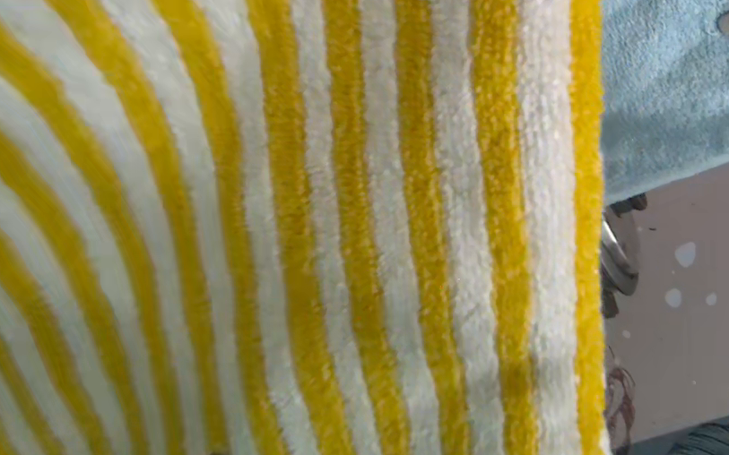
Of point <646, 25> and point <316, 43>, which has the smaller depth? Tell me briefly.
Should be point <316, 43>.
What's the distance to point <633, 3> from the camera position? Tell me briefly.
I'd say 14.3 in.
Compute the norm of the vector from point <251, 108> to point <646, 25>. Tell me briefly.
Best guess: 13.3 in.
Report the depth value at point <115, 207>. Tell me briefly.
The camera is 5.2 in from point <115, 207>.
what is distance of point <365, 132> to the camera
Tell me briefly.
4.4 in, roughly.
